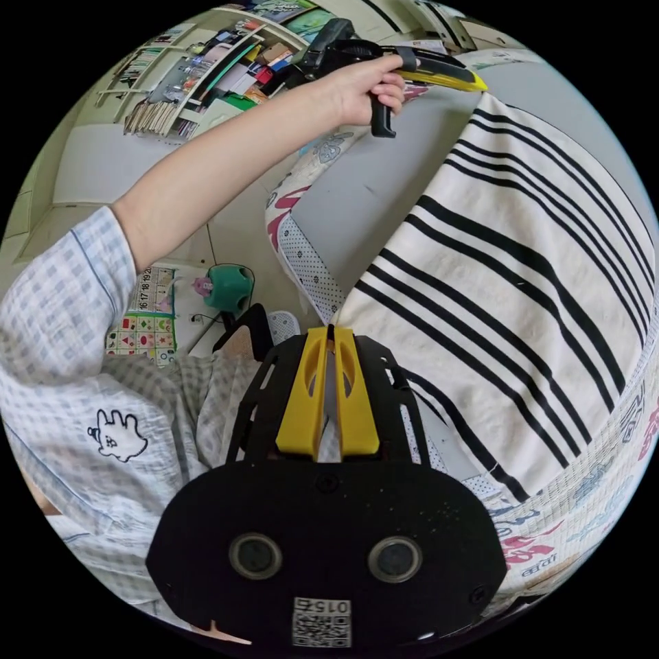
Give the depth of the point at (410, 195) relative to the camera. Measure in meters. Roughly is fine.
The point at (410, 195) is at a depth of 0.18 m.

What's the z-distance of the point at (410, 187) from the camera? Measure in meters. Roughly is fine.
The point at (410, 187) sits 0.18 m from the camera.

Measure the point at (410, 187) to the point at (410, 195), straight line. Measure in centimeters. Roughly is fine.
A string stretched from the point at (410, 187) to the point at (410, 195) would measure 1 cm.

